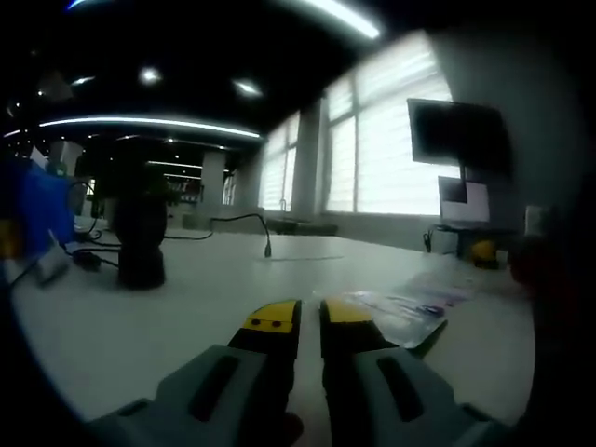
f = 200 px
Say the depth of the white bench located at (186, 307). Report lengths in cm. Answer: 21.2
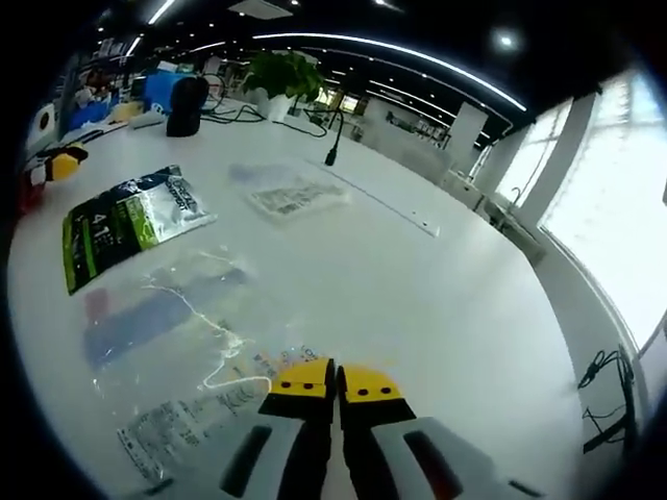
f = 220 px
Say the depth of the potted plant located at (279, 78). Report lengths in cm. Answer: 57.6
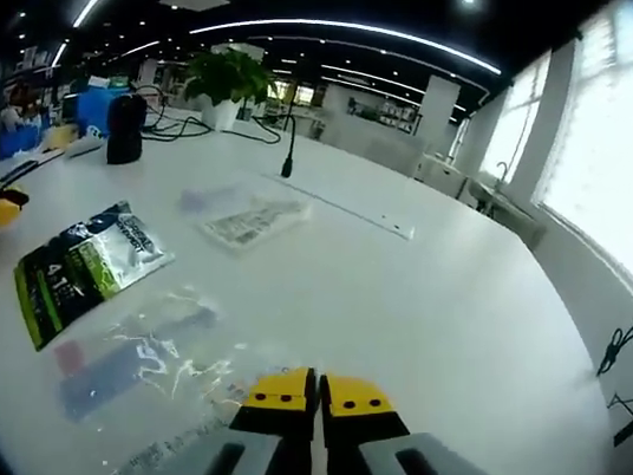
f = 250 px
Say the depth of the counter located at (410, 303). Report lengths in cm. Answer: 23.9
